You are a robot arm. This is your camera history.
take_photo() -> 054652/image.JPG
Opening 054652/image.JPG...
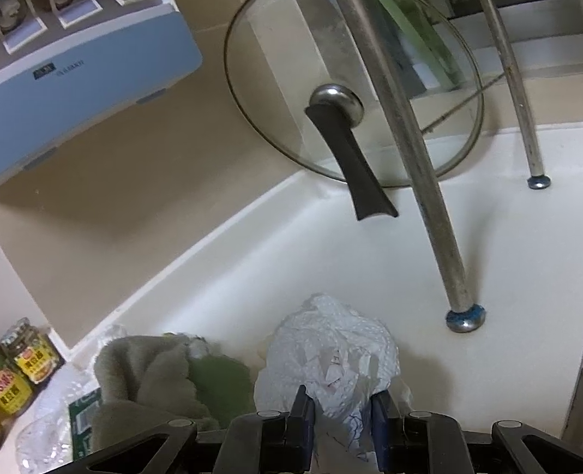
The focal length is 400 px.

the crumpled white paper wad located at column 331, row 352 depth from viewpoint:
13.1 cm
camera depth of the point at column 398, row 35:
50.8 cm
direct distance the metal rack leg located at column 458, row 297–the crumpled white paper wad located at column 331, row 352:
16.4 cm
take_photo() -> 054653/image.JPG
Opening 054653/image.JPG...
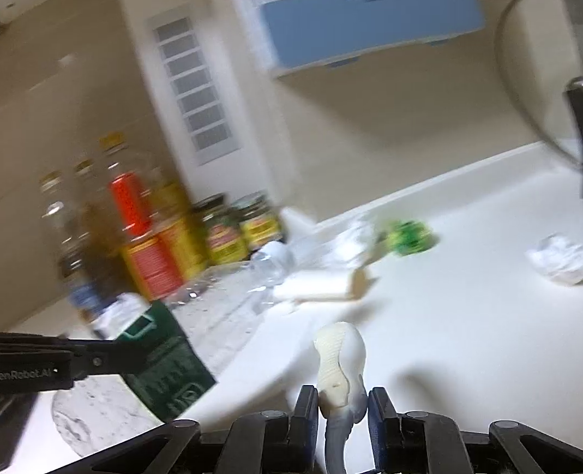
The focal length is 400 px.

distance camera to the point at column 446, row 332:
33.3 cm
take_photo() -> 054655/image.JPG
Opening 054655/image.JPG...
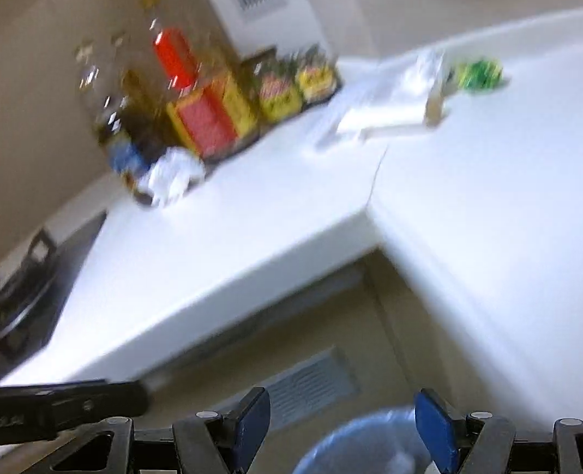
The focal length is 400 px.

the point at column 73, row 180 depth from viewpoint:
82.4 cm
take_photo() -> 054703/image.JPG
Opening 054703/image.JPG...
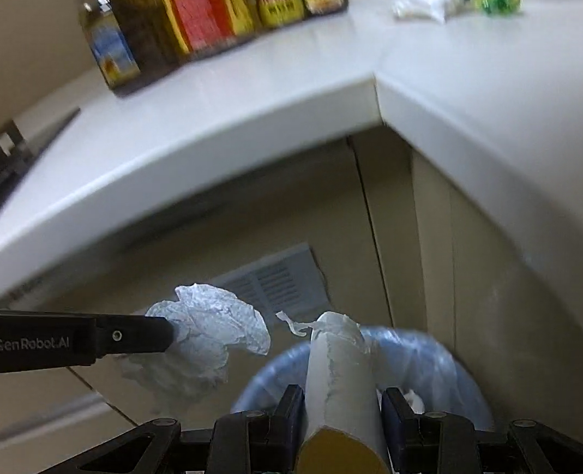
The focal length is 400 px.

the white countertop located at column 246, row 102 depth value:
30.0 cm
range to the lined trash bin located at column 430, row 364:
35.5 cm
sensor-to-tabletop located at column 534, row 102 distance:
18.4 cm
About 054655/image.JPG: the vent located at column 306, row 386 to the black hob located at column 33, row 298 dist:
45.7 cm
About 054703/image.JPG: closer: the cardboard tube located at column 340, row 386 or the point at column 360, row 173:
The cardboard tube located at column 340, row 386
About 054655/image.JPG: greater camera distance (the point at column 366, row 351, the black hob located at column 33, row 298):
The black hob located at column 33, row 298
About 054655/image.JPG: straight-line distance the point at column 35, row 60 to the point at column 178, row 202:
54.0 cm
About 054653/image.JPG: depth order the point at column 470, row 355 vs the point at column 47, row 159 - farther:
The point at column 47, row 159
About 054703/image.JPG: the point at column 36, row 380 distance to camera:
38.5 cm
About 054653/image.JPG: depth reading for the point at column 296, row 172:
54.3 cm
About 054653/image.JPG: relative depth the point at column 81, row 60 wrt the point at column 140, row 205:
14.3 cm
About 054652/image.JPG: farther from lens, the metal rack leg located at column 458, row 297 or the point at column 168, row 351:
The point at column 168, row 351
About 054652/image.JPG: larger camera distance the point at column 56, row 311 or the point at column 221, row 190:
The point at column 221, row 190
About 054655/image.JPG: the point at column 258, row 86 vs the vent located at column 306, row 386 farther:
The point at column 258, row 86
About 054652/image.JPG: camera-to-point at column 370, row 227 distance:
49.8 cm
